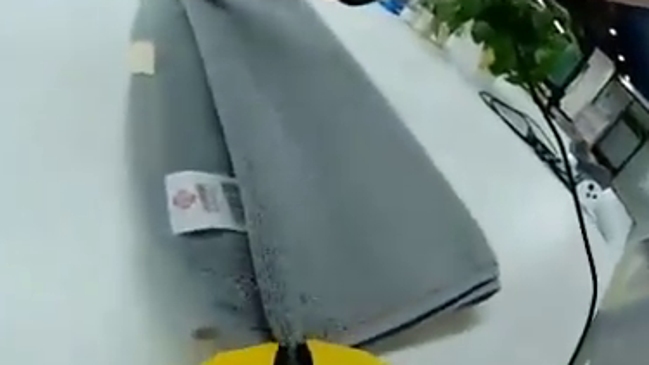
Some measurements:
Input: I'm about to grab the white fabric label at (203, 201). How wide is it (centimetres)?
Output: The estimated width of the white fabric label at (203, 201) is 3.1cm.
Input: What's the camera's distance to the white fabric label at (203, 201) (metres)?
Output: From the lens, the white fabric label at (203, 201) is about 0.150m away.
